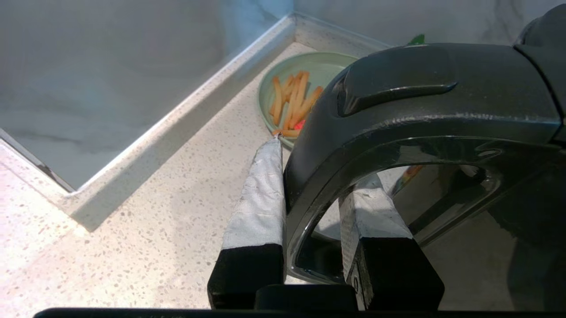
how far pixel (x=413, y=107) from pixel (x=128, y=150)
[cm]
around 31.0 centimeters
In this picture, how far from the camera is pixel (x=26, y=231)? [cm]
around 29.6 centimeters
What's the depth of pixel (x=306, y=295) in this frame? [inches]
around 2.4 inches
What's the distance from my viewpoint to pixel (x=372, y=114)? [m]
around 0.080 meters
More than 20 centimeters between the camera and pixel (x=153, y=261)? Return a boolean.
true
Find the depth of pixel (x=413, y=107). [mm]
around 76 millimeters
